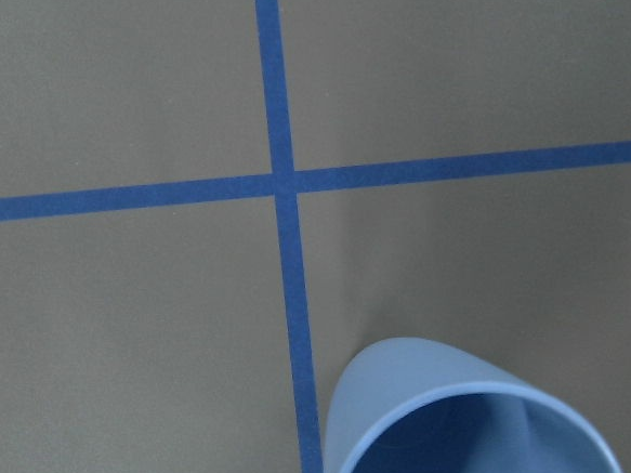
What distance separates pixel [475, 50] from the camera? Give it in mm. 228
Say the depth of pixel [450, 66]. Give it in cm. 22.8
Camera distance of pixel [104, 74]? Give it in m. 0.222
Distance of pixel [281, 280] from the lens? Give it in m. 0.227
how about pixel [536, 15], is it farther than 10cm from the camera Yes
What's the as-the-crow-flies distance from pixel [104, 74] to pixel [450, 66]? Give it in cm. 15.3
